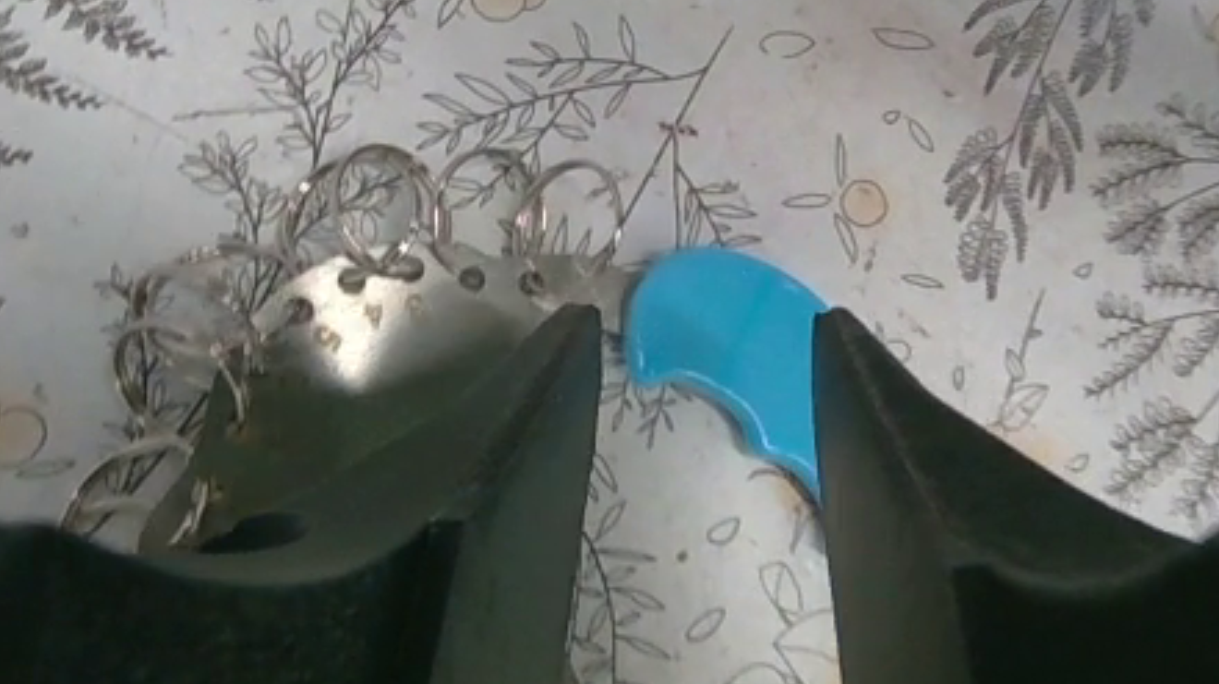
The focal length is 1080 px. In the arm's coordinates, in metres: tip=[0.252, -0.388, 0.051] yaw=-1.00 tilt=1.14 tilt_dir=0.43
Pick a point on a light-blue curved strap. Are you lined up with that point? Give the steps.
Light-blue curved strap: pixel (716, 322)
Where the gripper would land if lowered straight down: (642, 348)
Error right in the image ≈ 0.013 m
Error up in the image ≈ 0.005 m
Image right, in the arm's axes = (cos(yaw), sin(yaw)) = (cos(-1.00), sin(-1.00)) = (0.540, -0.841)
Image up, in the arm's axes = (-sin(yaw), cos(yaw)) = (0.841, 0.540)
Move = error right × image right + error up × image up = 0.013 × (0.540, -0.841) + 0.005 × (0.841, 0.540) = (0.011, -0.008) m
Target = tip + move = (0.252, -0.388) + (0.011, -0.008) = (0.263, -0.396) m
Length of the move = √(0.011² + (-0.008)²) = 0.014 m
Lined up (within 0.02 m)? 0.014 < 0.02, so yes
